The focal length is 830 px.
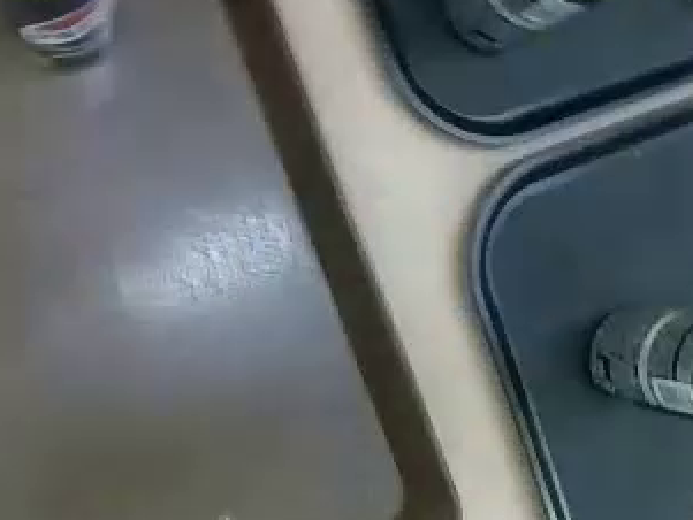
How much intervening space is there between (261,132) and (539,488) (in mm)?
239

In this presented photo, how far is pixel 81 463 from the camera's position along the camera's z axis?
370 millimetres

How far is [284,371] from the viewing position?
39.5 centimetres

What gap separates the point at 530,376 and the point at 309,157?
0.539ft

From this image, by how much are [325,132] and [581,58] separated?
0.488 ft

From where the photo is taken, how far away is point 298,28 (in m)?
0.395

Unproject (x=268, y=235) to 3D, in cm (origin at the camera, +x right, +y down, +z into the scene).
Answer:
(-3.7, -1.2, 39.1)

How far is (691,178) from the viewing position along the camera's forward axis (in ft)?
1.486

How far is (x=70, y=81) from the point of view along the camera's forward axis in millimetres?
366

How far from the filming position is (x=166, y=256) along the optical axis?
37.9cm

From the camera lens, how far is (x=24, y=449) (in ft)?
1.191

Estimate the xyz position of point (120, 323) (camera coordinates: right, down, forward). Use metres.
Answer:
(-0.105, 0.028, 0.374)

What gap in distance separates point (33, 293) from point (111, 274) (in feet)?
0.123

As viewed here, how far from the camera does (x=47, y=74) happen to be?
36.3cm

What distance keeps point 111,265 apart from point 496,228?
191 millimetres

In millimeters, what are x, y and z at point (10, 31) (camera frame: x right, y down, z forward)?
(-158, -107, 358)

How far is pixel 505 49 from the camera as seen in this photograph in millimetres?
412

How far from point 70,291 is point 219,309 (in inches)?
2.77
